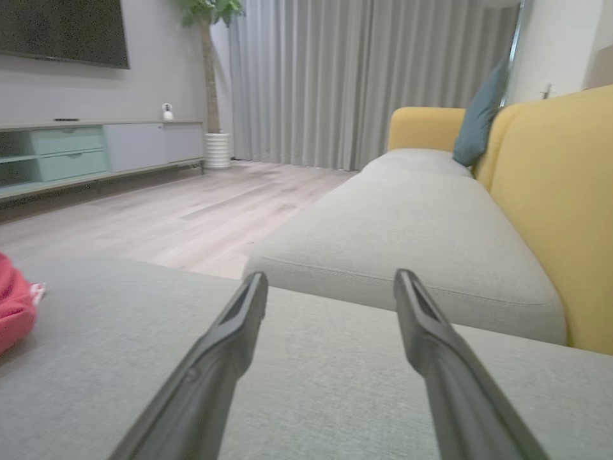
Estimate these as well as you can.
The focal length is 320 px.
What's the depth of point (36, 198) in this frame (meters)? I'd estimate 2.23 meters.
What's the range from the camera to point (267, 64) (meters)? The camera is 3.73 meters from point (267, 64).
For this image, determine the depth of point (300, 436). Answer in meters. The camera is 0.19 meters from point (300, 436).
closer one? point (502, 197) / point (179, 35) Point (502, 197) is closer.
